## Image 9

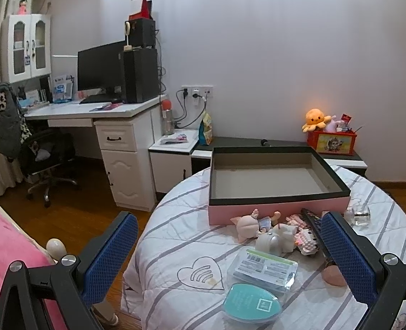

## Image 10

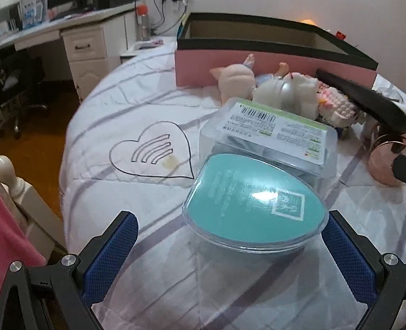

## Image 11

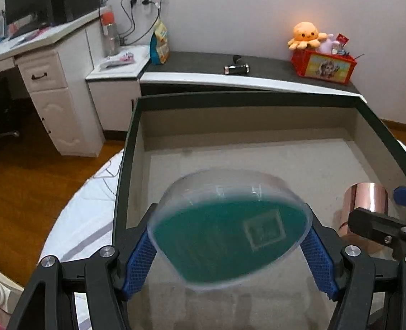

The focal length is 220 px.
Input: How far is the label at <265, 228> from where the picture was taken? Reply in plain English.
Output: Maybe 0.08 metres.
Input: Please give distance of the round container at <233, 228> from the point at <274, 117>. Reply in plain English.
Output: 0.19 metres or so.
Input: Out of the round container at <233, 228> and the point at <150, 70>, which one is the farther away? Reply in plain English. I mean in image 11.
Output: The point at <150, 70> is the more distant one.
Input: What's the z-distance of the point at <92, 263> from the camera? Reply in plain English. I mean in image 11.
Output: Roughly 0.07 metres.
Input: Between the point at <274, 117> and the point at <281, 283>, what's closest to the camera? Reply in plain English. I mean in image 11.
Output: That's the point at <281, 283>.
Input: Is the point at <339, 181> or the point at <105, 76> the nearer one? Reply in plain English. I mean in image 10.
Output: That's the point at <339, 181>.
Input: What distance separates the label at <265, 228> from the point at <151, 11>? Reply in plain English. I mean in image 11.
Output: Best guess: 1.29 metres.
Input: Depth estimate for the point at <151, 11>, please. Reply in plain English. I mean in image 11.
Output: Around 0.98 metres.
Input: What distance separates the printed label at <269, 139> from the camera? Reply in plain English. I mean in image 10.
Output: About 0.13 metres.
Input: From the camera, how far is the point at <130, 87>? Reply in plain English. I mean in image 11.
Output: 0.97 metres from the camera.
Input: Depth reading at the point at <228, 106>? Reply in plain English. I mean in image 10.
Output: It's 0.16 metres away.
